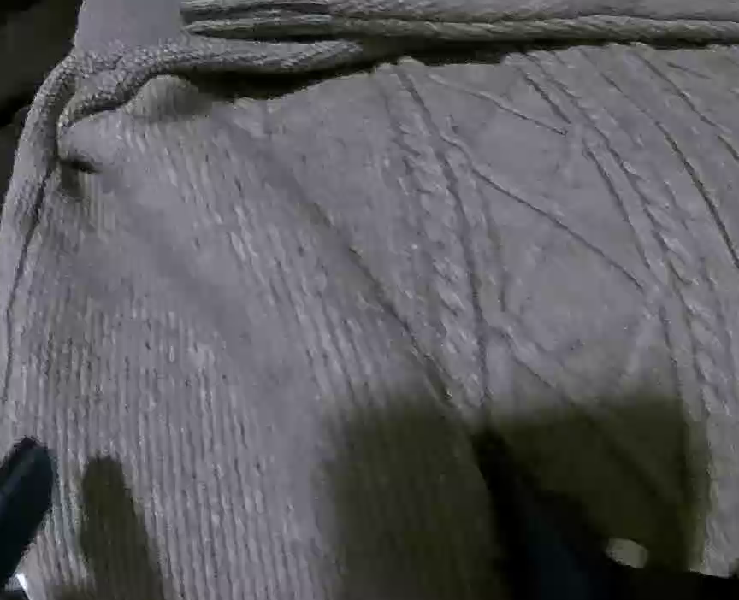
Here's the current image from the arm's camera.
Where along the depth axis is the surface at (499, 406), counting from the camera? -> About 127 mm
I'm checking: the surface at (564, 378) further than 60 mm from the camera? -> Yep
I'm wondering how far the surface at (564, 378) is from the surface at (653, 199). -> About 70 mm
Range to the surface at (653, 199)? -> About 151 mm
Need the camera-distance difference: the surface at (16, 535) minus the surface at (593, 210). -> About -79 mm
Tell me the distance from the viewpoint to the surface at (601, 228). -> About 148 mm
